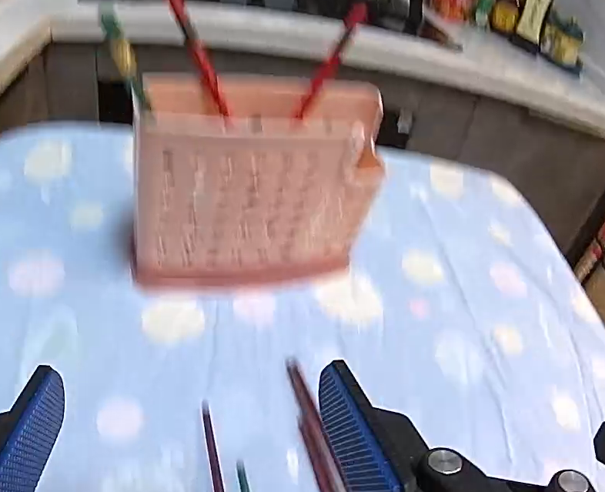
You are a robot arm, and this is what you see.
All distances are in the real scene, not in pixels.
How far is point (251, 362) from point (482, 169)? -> about 0.824 meters
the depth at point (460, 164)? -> about 0.965 meters
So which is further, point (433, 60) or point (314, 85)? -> point (433, 60)
